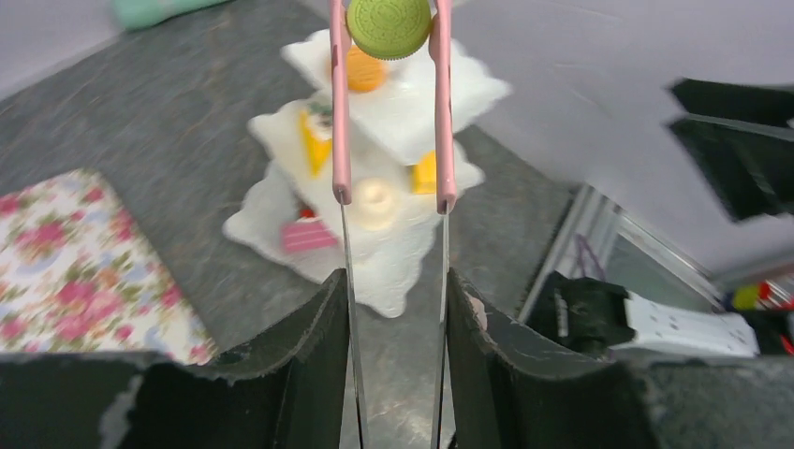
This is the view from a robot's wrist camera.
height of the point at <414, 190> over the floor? 135 millimetres
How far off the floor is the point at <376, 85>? 259 millimetres
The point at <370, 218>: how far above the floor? 148 millimetres
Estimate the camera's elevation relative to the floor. 509 millimetres
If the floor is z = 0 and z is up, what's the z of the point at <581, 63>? 171 millimetres
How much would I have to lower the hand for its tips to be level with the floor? 372 millimetres
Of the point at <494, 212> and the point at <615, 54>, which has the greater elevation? The point at <615, 54>
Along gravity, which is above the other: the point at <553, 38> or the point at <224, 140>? The point at <553, 38>
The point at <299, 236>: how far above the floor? 37 millimetres
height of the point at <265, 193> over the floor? 17 millimetres
